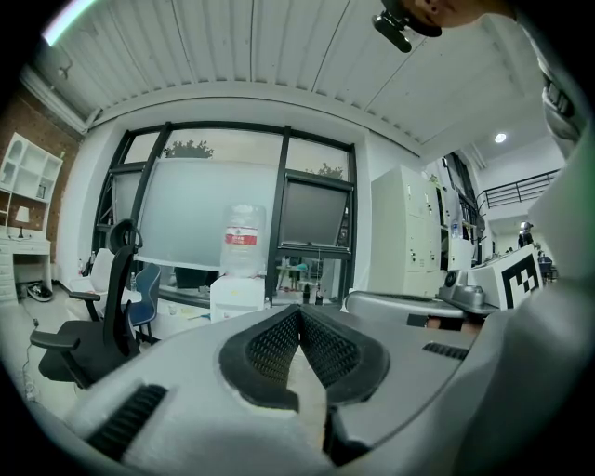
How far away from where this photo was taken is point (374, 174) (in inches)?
55.02

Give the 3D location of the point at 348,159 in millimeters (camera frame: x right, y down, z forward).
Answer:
(714, -1054, 1750)

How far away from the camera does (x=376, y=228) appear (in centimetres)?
123.9

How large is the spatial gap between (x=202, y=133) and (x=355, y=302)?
7.470ft

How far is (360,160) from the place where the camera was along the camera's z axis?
1.56 metres

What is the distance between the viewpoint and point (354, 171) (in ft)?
5.41

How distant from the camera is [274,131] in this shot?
60.40 inches

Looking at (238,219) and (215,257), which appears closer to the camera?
(238,219)

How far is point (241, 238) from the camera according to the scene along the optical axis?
2.473ft

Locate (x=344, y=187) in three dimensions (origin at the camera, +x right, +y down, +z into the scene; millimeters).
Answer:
(568, -571, 1578)

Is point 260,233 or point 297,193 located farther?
point 297,193

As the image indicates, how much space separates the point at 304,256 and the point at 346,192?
94.5 centimetres

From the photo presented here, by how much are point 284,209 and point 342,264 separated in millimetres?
998

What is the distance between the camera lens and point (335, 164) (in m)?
1.70

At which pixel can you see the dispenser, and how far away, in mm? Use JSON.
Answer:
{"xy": [237, 300], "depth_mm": 685}

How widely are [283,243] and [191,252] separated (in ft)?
3.23

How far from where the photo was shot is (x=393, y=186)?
104.7 cm

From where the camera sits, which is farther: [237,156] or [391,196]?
[237,156]
